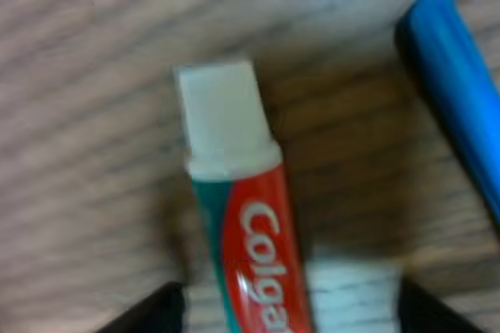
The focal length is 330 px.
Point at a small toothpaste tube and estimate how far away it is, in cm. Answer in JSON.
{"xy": [235, 172], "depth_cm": 7.1}
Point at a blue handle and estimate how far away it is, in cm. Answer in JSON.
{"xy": [477, 120], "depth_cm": 6.7}
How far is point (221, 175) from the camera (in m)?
0.071
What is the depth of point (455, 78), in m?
0.066
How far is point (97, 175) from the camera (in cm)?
9.7
